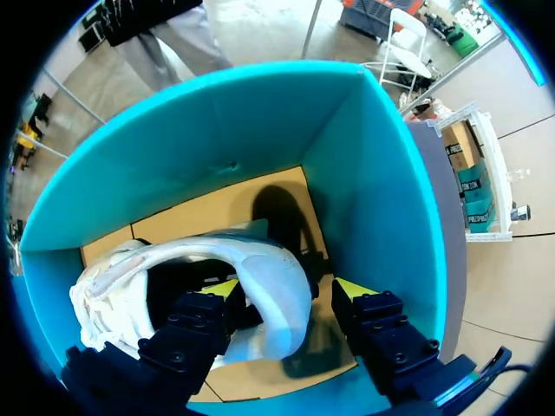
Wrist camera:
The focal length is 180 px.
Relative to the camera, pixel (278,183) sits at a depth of 18.6 centimeters.
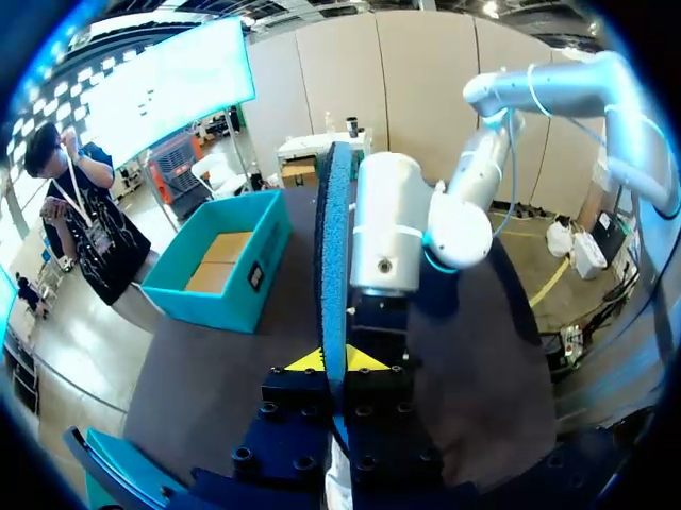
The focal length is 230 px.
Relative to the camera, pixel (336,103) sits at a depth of 171.9 centimeters.
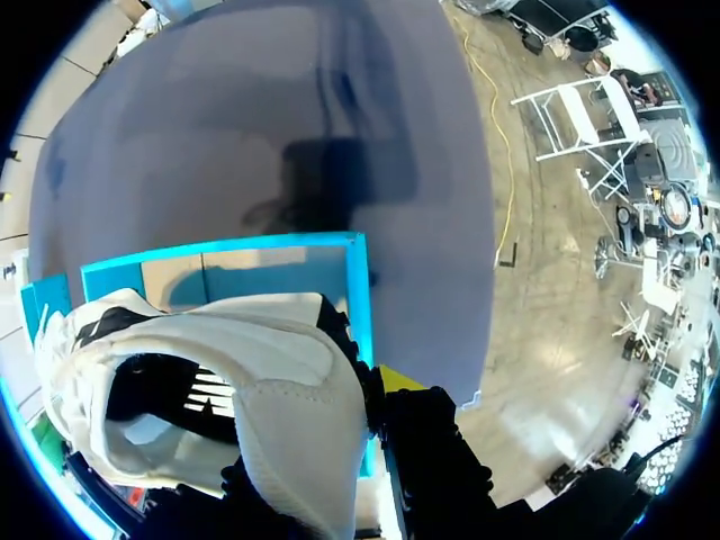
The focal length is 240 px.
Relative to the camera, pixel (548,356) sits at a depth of 137.5 centimeters.
